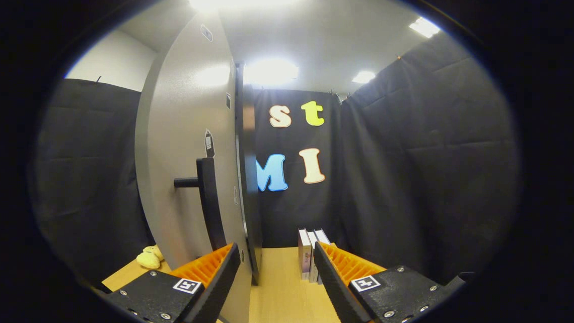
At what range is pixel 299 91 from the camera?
4.755 feet

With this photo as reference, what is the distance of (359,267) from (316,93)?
1661 millimetres

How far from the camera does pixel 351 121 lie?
4.162ft

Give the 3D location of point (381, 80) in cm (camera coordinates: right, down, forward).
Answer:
(60.6, -60.8, 81.1)

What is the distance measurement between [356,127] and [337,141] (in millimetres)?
241

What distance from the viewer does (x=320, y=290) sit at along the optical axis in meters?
0.425

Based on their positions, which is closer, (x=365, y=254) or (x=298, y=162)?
(x=365, y=254)

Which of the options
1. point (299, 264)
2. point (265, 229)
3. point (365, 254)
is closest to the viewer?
point (299, 264)

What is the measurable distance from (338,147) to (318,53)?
2009 millimetres

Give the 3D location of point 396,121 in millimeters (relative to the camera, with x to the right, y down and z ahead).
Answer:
(610, -269, 753)

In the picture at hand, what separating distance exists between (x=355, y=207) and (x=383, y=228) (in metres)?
0.303

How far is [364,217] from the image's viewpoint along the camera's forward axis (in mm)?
939

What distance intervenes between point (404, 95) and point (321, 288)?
1.104m

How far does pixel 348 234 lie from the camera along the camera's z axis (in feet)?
3.456

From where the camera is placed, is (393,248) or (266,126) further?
(266,126)

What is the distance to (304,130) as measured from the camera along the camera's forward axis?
1363 millimetres

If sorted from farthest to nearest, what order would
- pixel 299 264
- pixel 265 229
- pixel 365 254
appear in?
pixel 265 229 > pixel 365 254 > pixel 299 264

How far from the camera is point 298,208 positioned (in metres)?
1.193

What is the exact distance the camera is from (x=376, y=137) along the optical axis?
973 mm

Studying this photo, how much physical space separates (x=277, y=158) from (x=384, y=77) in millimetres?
1032

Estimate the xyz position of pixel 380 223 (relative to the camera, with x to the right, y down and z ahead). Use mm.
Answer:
(564, 409, 803)

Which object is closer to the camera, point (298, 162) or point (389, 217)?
point (389, 217)

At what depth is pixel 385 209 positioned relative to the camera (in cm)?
79.5
